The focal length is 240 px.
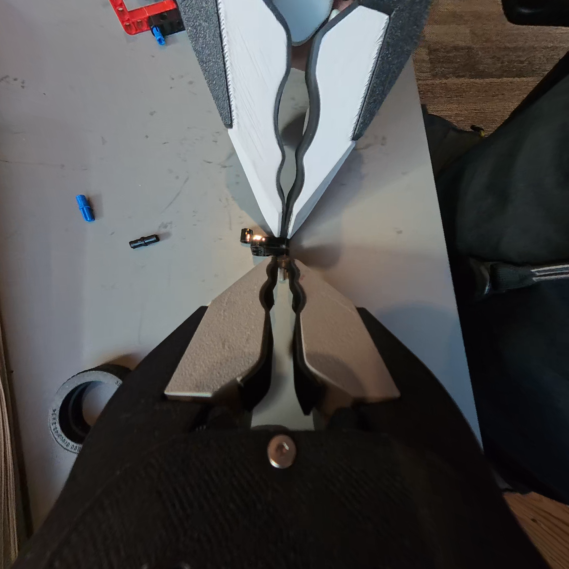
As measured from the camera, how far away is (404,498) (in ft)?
0.143

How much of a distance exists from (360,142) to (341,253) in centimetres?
8.2

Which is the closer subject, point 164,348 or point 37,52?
point 164,348

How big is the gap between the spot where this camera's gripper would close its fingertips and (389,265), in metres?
0.071

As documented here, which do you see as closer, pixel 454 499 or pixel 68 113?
pixel 454 499

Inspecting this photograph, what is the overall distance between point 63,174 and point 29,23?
0.112 m

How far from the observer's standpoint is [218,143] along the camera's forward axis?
0.528ft

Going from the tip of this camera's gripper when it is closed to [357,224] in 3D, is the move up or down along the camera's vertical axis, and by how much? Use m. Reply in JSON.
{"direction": "up", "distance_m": 0.025}

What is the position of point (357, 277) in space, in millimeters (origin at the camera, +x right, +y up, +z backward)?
(48, 5, -157)

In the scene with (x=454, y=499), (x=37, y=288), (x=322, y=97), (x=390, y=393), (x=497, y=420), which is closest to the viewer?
(x=454, y=499)

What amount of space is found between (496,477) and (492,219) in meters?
0.237

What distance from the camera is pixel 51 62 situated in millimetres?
159

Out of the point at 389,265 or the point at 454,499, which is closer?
the point at 454,499

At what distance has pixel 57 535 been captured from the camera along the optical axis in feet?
0.138

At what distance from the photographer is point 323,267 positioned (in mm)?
156

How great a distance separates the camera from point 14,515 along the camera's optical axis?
0.394 ft

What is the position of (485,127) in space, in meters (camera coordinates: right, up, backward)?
(0.817, 0.638, -0.969)

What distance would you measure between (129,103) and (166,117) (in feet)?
0.085

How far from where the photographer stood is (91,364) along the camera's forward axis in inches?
5.48

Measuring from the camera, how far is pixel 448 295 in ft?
0.520

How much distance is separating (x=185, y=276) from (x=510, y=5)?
38.2cm

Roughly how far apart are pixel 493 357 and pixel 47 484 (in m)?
0.272

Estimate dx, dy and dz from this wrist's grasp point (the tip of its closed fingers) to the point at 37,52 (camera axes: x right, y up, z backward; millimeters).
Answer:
(-164, 140, -7)

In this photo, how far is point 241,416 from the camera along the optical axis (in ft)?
0.239

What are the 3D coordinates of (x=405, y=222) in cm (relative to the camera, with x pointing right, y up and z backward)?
(8.3, 4.2, -16.3)

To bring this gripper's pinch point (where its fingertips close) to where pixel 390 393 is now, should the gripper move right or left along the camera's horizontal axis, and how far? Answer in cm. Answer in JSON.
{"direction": "right", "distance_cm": 2.9}

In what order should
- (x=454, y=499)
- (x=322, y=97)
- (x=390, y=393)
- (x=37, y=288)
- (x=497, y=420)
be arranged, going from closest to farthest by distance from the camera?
(x=454, y=499)
(x=390, y=393)
(x=322, y=97)
(x=37, y=288)
(x=497, y=420)
